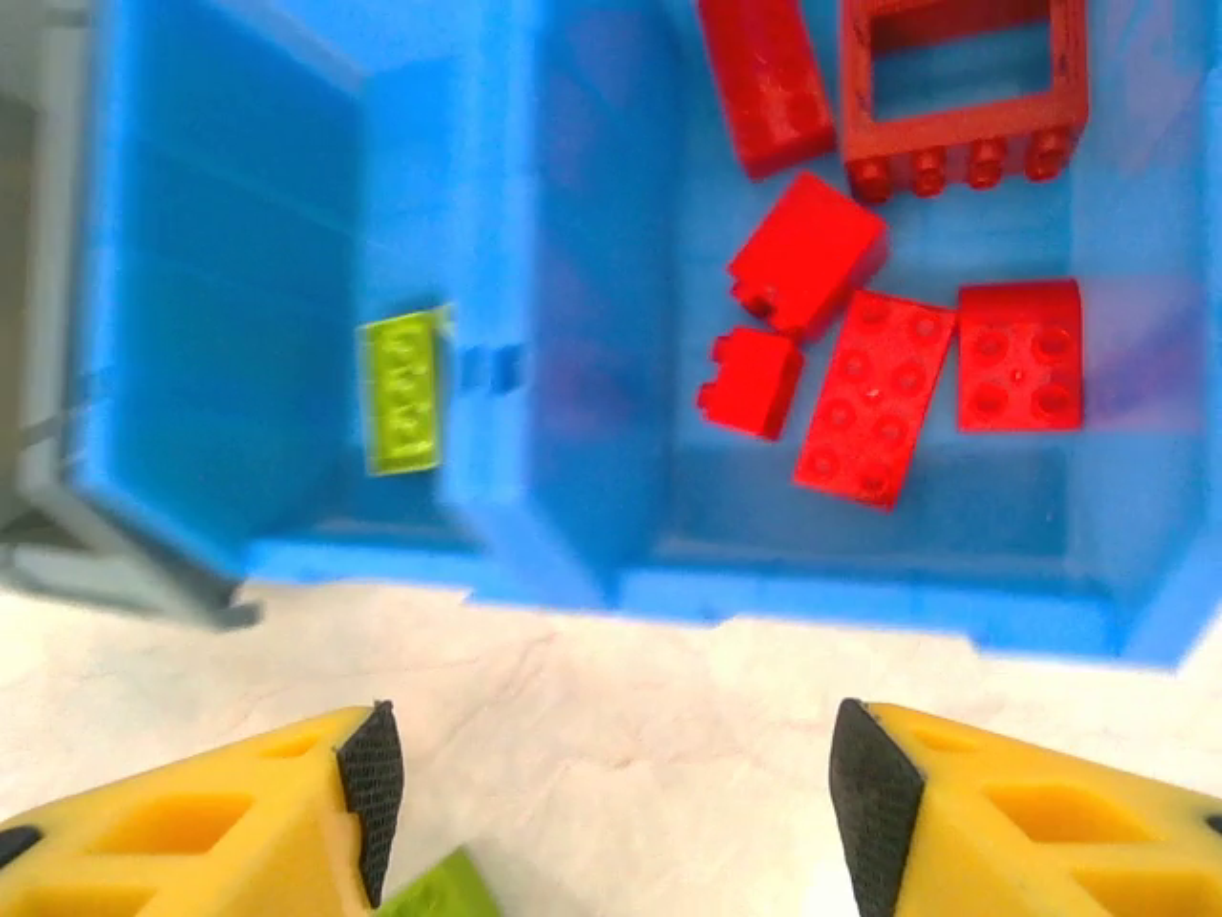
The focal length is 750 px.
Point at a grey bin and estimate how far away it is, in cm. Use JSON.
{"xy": [138, 581], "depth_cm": 29.5}
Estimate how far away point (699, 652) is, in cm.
27.2
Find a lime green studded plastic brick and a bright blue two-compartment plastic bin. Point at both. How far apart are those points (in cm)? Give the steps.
Lime green studded plastic brick: pixel (401, 344), depth ≈ 30.9 cm
Bright blue two-compartment plastic bin: pixel (316, 170), depth ≈ 31.6 cm
Difference in the image plane ≈ 8.5 cm
Depth difference = 31.6 - 30.9 = 0.7 cm
Total distance = √(difference in the image plane² + depth difference²) = √(8.5² + 0.7²) = 8.5 cm
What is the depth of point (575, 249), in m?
0.200
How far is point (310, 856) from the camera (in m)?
0.067
